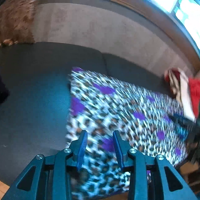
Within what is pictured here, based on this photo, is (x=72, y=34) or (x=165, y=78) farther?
(x=165, y=78)

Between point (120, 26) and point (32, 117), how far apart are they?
1.735 feet

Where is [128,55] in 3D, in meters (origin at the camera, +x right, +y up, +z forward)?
(0.169, 0.271, 0.505)

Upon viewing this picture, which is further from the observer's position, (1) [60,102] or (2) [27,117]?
(1) [60,102]

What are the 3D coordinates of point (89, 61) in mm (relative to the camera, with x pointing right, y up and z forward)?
(-34, 129, 300)

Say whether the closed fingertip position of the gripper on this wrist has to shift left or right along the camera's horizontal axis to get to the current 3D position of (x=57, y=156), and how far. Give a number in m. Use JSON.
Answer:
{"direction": "left", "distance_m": 0.037}

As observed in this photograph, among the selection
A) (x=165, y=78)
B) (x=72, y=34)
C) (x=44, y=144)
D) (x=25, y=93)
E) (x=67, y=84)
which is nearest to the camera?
(x=44, y=144)

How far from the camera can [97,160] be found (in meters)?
0.11

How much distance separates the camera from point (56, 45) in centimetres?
31.9

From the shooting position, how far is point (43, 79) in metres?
0.19

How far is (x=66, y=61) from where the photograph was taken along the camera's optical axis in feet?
0.85

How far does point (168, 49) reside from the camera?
17.19 inches

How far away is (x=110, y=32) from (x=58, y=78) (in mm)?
393

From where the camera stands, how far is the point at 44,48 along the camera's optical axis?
0.918 ft

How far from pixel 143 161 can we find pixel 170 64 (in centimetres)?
72.2

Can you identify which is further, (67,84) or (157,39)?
(157,39)

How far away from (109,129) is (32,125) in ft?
0.42

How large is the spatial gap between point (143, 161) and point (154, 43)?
61.5 cm

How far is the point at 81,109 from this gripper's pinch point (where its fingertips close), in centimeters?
5.0

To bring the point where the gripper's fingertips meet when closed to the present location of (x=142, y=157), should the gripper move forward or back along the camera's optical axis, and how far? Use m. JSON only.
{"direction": "back", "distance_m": 0.064}

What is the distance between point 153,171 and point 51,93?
0.20 m

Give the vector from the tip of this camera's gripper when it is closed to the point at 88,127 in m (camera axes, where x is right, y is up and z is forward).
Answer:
(-0.019, 0.002, 0.011)

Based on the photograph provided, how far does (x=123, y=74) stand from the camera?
1.064 feet

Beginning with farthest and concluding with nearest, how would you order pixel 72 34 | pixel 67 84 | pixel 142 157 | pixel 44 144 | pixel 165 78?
1. pixel 165 78
2. pixel 72 34
3. pixel 67 84
4. pixel 44 144
5. pixel 142 157

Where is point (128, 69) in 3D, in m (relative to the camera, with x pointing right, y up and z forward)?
(0.118, 0.129, 0.371)

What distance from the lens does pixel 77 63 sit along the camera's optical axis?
0.892 feet

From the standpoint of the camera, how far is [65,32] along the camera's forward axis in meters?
0.38
